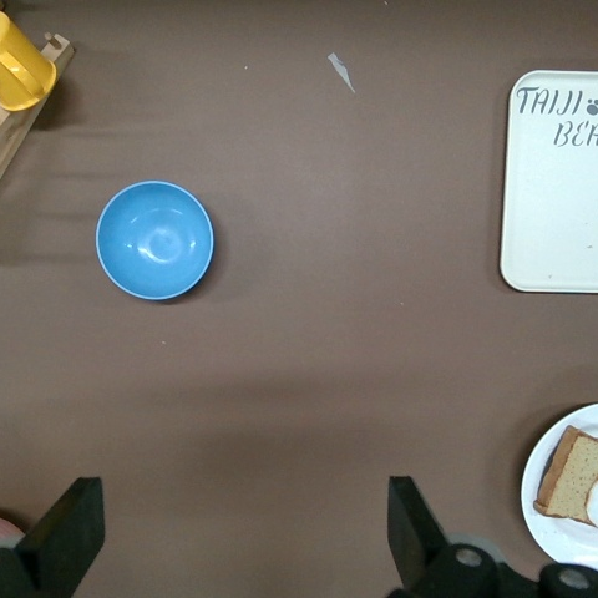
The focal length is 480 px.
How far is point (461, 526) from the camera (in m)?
0.619
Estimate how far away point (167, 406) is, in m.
0.612
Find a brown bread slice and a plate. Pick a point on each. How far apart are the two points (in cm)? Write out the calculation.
Brown bread slice: pixel (582, 457), depth ≈ 57.6 cm
Plate: pixel (588, 173), depth ≈ 58.7 cm
Gap in the image plane ≈ 34.5 cm
Depth gap = 58.7 - 57.6 = 1.1 cm
Distance = √(gap in the image plane² + depth gap²) = √(34.5² + 1.1²) = 34.5 cm
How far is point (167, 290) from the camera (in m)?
0.578
